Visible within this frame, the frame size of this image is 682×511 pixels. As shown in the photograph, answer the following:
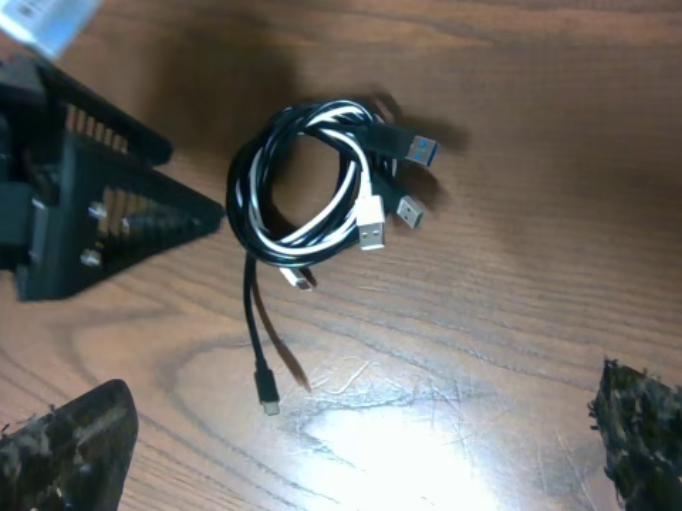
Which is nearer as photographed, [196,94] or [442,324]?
[442,324]

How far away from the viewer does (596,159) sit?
0.217 m

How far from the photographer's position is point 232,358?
0.916ft

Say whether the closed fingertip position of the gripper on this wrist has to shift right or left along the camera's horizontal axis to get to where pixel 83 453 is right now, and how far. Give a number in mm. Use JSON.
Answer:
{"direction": "left", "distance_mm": 47}

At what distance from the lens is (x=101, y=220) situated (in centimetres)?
19.5

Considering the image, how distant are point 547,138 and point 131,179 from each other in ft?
0.632

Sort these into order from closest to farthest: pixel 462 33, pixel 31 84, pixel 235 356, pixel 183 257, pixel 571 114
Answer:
pixel 31 84 < pixel 571 114 < pixel 462 33 < pixel 235 356 < pixel 183 257

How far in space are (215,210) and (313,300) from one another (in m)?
0.078

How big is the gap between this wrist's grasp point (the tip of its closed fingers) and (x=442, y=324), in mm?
150

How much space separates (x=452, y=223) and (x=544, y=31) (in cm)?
10.9

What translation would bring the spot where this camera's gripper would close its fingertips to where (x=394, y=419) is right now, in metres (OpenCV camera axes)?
(0.026, 0.051, 0.146)

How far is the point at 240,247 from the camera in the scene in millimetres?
285

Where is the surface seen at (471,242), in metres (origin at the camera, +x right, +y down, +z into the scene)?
(0.067, -0.007, 0.235)

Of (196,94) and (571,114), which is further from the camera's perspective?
(196,94)

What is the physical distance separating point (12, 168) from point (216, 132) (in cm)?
14.3

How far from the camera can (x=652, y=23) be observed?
0.702ft

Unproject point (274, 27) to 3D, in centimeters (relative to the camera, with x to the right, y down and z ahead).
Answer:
(-4.2, -14.4, 29.1)

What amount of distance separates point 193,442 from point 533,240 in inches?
9.02

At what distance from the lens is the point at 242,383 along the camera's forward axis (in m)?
0.275

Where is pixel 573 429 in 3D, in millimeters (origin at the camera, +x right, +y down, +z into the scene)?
(108, 81, 210)

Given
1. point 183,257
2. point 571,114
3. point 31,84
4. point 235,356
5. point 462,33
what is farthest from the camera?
point 183,257

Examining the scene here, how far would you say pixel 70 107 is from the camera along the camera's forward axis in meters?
0.249

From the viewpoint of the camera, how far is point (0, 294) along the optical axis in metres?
0.363

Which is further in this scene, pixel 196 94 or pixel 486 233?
pixel 196 94

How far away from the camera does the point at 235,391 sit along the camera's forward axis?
277mm

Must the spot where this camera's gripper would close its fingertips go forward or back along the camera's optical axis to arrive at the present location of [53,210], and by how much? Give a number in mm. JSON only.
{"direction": "forward", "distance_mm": 72}

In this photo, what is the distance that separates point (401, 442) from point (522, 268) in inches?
4.25
